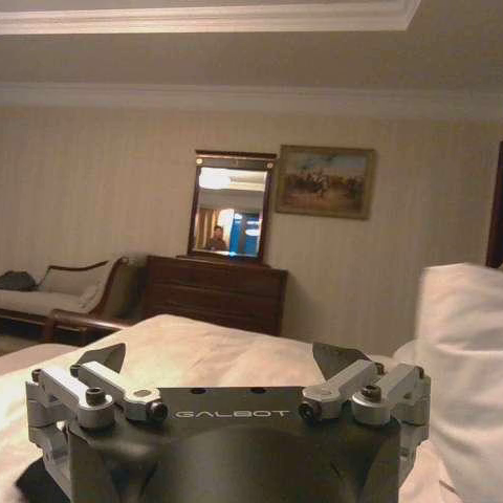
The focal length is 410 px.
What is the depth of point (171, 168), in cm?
379.9
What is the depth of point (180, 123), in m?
3.785
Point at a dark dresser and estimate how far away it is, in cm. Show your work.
Position in the image: (230, 293)
Endpoints: (146, 283), (283, 302)
Size in pixels = sqrt((283 - 146)^2 + (302 - 283)^2) = 138 px
True size ≈ 109.7 cm
Depth = focal length * true size / size in pixels = 410 * 109.7 / 138 = 325.9 cm
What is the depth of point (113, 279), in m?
3.189
